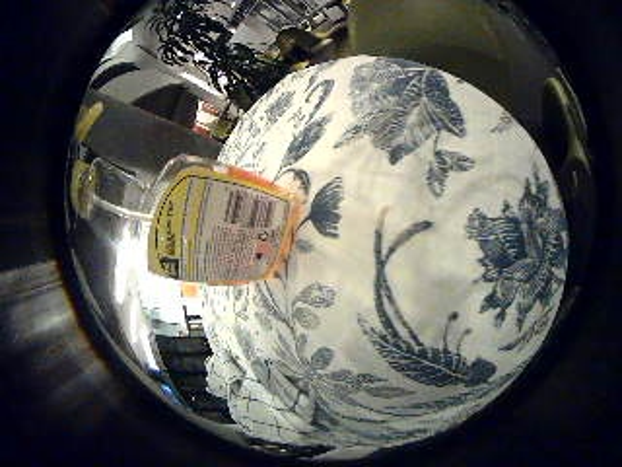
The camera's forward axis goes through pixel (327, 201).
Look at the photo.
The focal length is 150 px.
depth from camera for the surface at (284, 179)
13.8 centimetres, roughly.

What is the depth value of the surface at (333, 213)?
That's 9.6 centimetres.

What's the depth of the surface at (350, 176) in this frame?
9.5 centimetres or so.

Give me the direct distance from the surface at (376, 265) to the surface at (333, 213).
Approximately 4.2 centimetres.

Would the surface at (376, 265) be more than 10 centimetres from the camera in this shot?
No.

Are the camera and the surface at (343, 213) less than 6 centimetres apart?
No.

